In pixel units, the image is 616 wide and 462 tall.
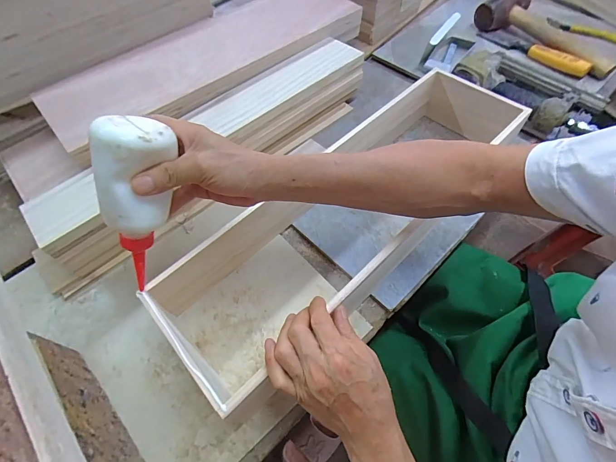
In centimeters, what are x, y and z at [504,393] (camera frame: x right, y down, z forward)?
(21.6, 17.9, 36.1)

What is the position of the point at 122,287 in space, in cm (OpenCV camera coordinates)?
(-25.6, 7.8, 45.4)

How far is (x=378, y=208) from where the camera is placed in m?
0.337

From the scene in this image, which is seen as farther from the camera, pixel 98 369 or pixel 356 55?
pixel 356 55

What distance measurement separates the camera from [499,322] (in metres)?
0.421

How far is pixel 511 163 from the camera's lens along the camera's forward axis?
0.284 metres

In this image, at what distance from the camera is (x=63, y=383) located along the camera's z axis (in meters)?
0.324

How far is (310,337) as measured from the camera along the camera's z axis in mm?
303

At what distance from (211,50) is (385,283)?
489 mm

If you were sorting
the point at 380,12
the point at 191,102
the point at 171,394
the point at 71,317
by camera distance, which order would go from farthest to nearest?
1. the point at 380,12
2. the point at 191,102
3. the point at 71,317
4. the point at 171,394

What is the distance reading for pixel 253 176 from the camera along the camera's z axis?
298mm

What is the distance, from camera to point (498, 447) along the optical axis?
0.338 m

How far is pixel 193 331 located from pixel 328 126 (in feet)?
1.366

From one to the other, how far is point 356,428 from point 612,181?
0.879 feet

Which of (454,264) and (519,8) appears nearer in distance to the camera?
(454,264)

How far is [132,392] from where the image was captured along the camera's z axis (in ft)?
1.263

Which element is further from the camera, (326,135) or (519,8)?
(519,8)

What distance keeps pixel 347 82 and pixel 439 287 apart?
380 mm

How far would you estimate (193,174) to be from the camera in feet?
0.920

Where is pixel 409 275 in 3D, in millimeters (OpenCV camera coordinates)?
(140, 61, 450)

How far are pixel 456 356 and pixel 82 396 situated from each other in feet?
1.445

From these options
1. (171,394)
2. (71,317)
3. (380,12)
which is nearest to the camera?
(171,394)

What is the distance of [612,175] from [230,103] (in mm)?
462
